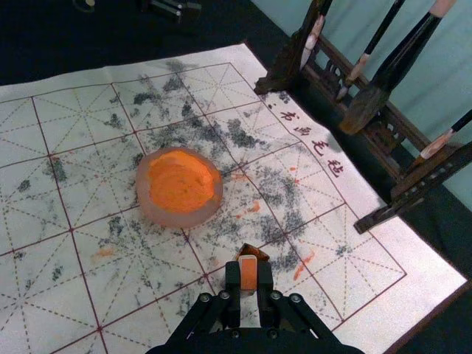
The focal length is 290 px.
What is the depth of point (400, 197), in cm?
29.6
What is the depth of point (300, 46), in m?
0.399
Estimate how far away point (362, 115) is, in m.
0.317
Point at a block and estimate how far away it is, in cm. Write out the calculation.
Position in the image: (249, 271)
Endpoints: (247, 255), (247, 292)
Size in the image = 292 - 255 = 37 px
True size ~ 1.8 cm
Depth = focal length * true size / size in the image = 290 * 1.8 / 37 = 14.1 cm
